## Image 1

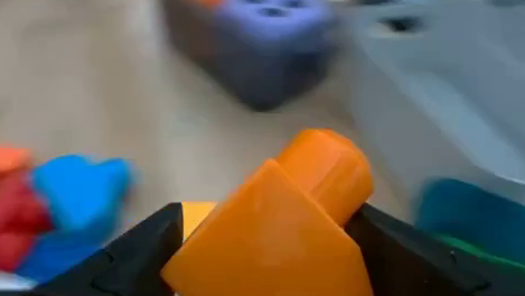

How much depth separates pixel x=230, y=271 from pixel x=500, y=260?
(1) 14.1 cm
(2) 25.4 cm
1
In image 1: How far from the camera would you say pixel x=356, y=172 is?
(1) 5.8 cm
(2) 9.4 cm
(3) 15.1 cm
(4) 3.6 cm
2
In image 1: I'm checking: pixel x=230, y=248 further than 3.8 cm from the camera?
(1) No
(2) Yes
2
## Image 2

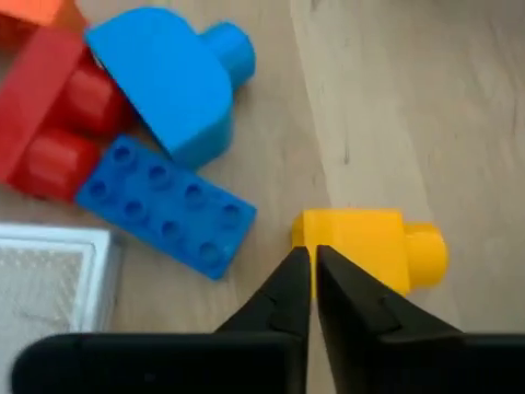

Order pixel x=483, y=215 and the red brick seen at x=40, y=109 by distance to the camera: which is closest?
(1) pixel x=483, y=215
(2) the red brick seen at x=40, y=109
2
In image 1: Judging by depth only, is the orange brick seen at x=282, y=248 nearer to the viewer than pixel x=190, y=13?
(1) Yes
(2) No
1
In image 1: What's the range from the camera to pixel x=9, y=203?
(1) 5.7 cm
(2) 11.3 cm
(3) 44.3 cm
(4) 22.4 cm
4
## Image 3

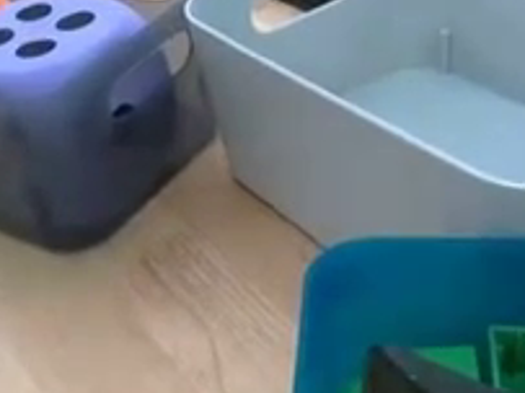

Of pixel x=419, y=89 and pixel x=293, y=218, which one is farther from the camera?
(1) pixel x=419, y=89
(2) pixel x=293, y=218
1
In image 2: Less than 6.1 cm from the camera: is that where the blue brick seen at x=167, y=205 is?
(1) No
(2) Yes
1
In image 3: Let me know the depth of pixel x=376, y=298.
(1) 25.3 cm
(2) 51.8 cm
1
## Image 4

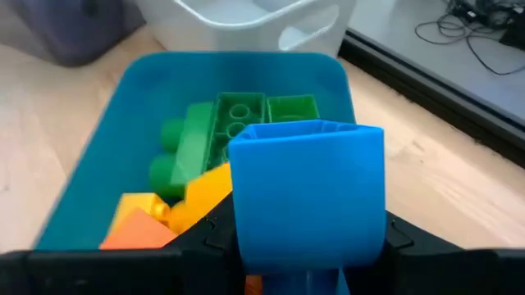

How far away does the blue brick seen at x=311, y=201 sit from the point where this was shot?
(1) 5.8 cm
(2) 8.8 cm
1
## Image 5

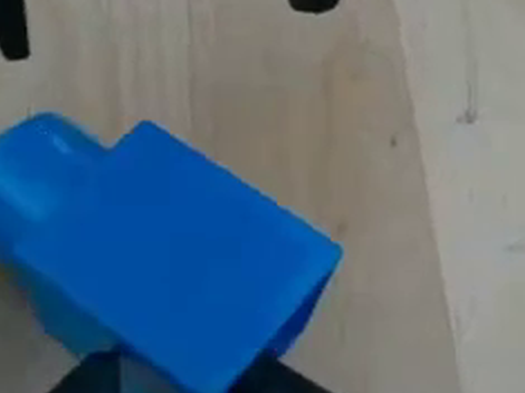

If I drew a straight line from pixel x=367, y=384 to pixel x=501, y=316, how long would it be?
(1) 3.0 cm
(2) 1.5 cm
1
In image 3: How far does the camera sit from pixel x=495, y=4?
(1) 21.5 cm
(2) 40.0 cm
2
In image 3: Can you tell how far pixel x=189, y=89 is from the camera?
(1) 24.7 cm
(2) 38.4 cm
2
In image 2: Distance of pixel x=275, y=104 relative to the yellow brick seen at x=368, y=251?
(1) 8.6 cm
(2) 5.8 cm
1
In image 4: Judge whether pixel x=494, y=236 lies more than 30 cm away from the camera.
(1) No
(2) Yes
1
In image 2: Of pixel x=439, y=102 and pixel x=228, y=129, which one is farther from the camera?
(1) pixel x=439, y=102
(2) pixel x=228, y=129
1
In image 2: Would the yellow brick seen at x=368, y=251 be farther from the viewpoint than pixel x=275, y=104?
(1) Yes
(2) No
2
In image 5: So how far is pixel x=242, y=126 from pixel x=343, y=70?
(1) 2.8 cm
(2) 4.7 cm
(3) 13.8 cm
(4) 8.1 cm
1
